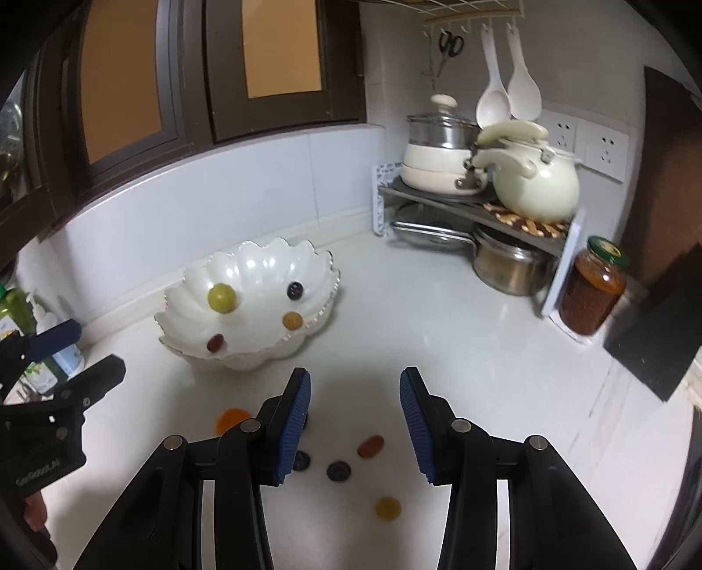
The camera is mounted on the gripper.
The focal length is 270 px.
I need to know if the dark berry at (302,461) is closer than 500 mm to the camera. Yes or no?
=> Yes.
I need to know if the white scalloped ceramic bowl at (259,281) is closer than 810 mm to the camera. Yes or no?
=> Yes.
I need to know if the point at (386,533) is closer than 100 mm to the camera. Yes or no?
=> No.
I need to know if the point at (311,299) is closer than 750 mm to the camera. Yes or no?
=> Yes.
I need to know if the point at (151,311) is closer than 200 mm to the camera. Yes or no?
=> No.
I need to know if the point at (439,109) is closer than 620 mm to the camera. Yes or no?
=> Yes.
